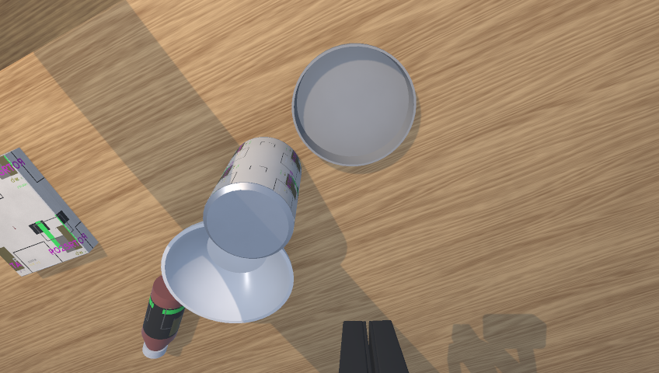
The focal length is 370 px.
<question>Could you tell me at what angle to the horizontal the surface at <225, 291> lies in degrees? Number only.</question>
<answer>52</answer>
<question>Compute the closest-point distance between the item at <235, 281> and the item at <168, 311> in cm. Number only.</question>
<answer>1.1</answer>
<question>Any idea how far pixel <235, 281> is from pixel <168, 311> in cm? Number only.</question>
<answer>8.3</answer>
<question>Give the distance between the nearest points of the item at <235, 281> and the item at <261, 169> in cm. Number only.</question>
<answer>0.7</answer>
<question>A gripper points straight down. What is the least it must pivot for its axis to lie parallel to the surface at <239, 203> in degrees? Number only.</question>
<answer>90</answer>
